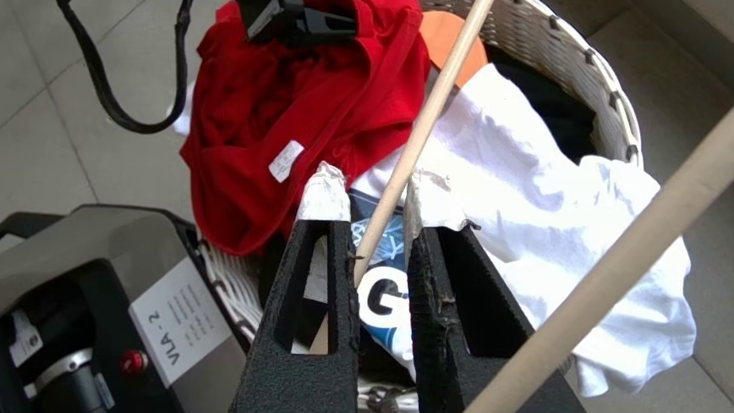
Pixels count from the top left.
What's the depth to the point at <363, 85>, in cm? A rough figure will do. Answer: Depth: 39 centimeters.
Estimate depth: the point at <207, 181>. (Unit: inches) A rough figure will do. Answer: 17 inches, roughly.
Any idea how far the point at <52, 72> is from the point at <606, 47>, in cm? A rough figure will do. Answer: About 99 centimeters, straight-line.
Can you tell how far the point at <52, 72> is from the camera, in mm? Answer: I'd estimate 1056 millimeters.
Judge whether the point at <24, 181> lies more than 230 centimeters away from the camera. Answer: no
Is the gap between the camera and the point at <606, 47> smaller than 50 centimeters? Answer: no
